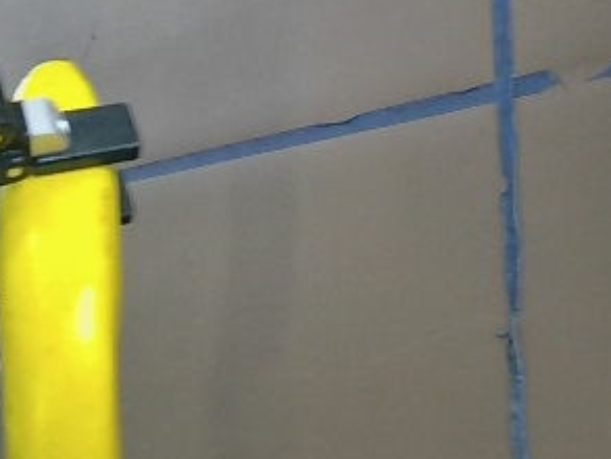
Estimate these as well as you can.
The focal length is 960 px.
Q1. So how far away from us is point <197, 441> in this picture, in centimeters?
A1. 54.9 centimeters.

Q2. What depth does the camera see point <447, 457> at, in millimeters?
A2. Point <447, 457> sits about 447 millimeters away.

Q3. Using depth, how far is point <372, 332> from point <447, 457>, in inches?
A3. That's roughly 2.7 inches.

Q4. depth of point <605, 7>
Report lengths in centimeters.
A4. 42.7 centimeters or so.

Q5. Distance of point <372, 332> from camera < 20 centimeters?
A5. no

